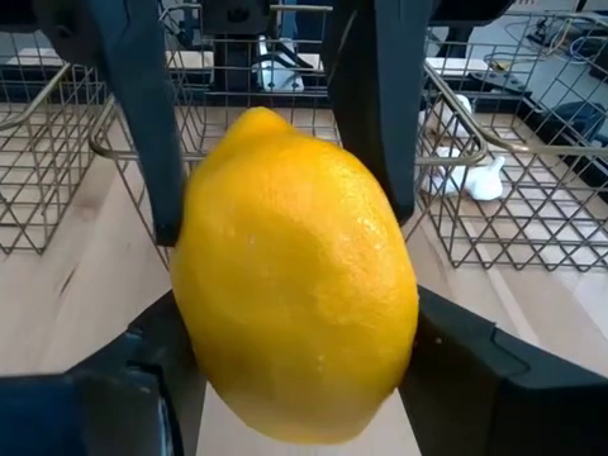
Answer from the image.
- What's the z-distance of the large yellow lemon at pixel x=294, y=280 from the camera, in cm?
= 7.1
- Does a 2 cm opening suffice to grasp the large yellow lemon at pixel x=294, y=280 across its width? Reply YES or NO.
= NO
